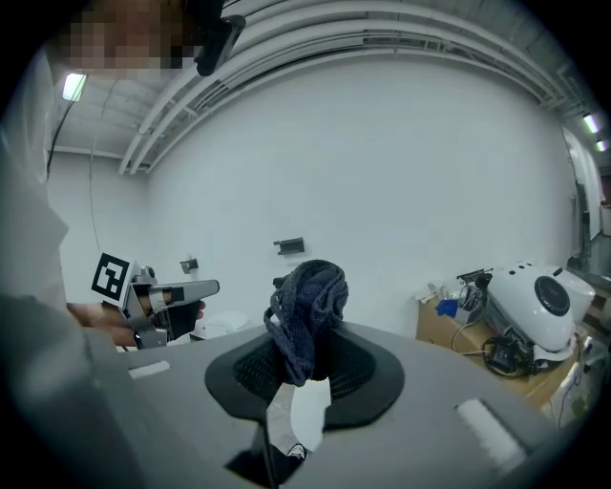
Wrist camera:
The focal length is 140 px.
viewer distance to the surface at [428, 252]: 0.737 m
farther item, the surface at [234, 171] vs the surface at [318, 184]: the surface at [234, 171]
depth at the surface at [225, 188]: 1.056 m
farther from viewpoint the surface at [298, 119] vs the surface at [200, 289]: the surface at [298, 119]
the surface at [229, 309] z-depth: 1.221 m
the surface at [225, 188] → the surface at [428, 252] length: 1.553 m
